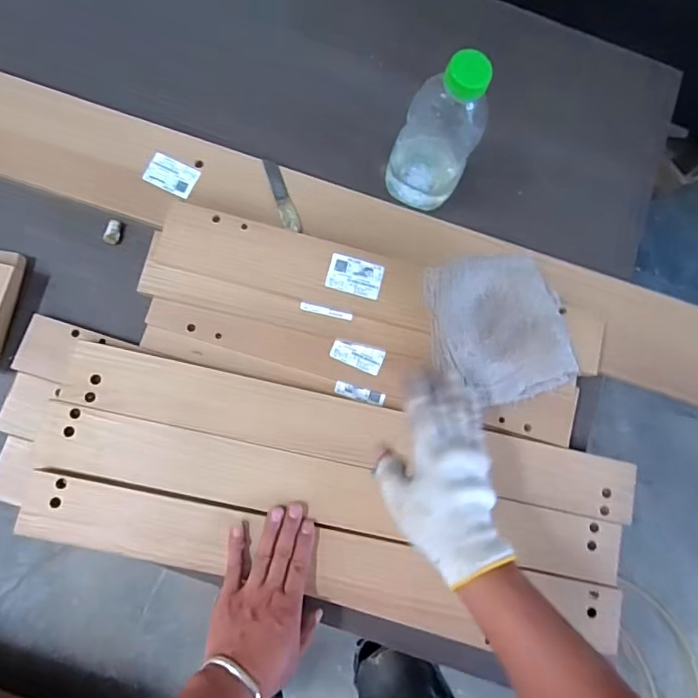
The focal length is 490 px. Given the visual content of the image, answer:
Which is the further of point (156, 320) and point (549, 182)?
point (549, 182)

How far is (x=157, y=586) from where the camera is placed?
44.15 inches

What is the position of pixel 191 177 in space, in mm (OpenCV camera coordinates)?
(-195, -212, 608)

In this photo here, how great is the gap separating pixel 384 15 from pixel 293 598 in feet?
2.38

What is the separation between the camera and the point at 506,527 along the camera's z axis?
1.862 ft

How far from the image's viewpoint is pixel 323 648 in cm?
114.1

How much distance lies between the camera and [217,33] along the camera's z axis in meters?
0.67

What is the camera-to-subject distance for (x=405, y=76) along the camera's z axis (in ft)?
2.22

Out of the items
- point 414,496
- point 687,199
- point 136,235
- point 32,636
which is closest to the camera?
point 414,496

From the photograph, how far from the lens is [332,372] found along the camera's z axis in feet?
1.89

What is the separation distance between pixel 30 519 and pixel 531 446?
54.3cm

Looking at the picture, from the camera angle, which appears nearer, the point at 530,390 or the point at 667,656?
the point at 530,390

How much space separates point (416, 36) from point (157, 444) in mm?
615

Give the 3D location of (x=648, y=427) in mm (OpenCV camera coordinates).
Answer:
(747, 196, 1228)

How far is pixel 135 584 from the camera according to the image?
1.12 m

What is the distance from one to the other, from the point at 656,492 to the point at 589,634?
88.4cm

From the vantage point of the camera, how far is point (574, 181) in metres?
0.65

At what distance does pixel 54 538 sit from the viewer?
1.676 feet

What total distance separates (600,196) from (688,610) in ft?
3.72

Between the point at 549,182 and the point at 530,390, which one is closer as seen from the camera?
the point at 530,390

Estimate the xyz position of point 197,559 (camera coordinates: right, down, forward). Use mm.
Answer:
(-162, 224, 525)

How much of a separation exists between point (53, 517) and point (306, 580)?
27.2 centimetres

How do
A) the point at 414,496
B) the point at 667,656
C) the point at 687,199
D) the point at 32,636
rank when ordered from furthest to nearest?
the point at 687,199 > the point at 667,656 > the point at 32,636 > the point at 414,496
